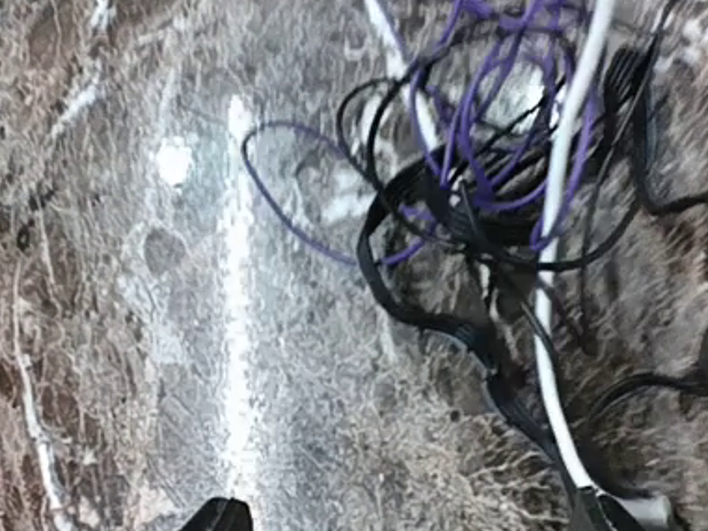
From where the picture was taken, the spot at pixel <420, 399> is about 181 mm away.
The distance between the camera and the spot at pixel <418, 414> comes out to 180 mm.
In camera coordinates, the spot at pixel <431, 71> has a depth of 200 mm.
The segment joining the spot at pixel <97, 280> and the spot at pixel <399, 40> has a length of 135 mm.
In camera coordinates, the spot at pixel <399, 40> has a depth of 205 mm.
